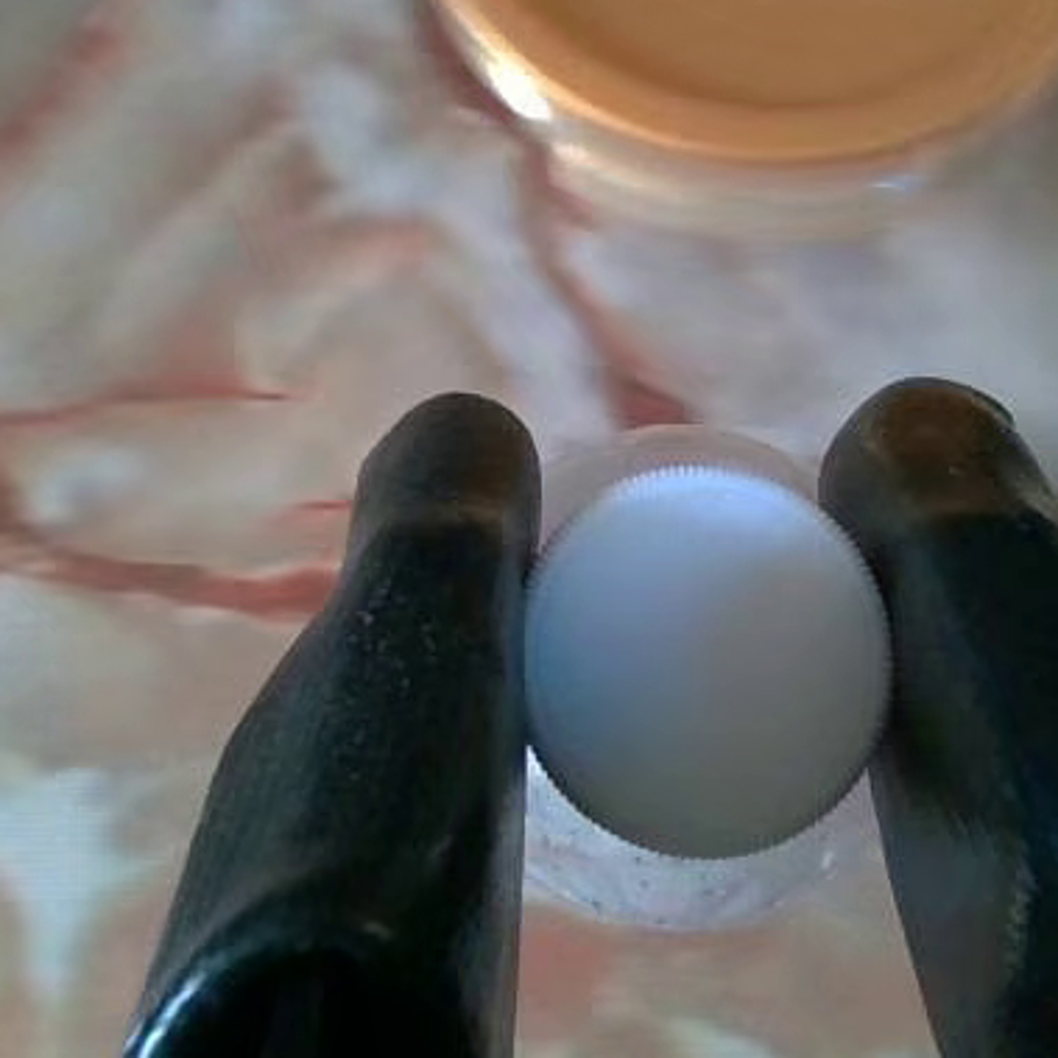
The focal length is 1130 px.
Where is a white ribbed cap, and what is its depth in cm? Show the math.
Pixel: (707, 640)
Edge pixels: (707, 467), (707, 855)
Span in pixels = 855 - 467 = 388 px
Actual span ≈ 2.7 cm
Distance from the camera = focal length × actual span / span in pixels = 1130 × 2.7 / 388 = 7.9 cm
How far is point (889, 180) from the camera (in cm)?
18.6
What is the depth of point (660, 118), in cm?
18.0
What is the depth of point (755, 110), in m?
0.181
